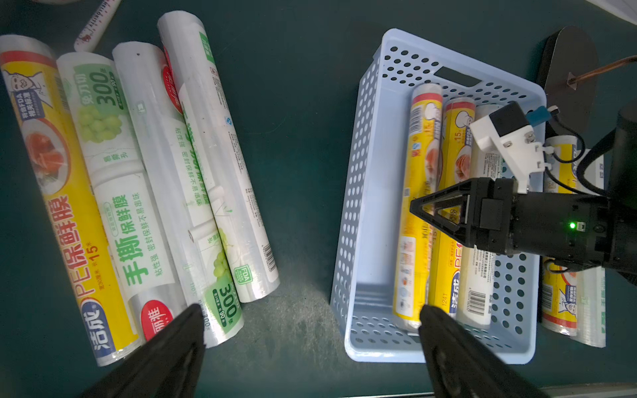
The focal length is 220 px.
Which side of centre would the white roll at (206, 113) appear on in a copy of this photo wrongly mirrored left-to-right once, right or left?
Right.
In which direction, right or left, would the white roll travel across the frame if it were taken away from the middle?
Left.
